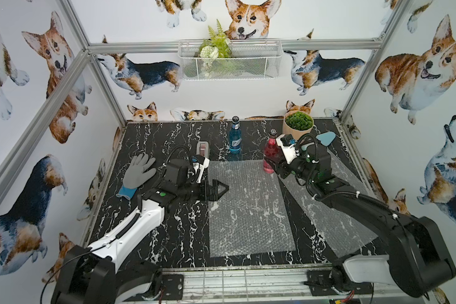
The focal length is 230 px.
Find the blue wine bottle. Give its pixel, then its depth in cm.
(235, 133), 100.8 cm
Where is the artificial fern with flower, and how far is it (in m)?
(215, 53), 0.831 m
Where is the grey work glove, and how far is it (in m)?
(139, 170), 1.031 m
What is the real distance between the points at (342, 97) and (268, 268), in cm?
87.7
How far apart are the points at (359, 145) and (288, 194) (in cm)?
50.4
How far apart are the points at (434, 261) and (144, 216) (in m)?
0.593
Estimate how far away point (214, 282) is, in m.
0.765
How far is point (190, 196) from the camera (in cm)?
70.9
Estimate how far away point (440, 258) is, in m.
0.434
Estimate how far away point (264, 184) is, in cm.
99.4
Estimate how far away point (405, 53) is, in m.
0.865
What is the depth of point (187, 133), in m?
1.184
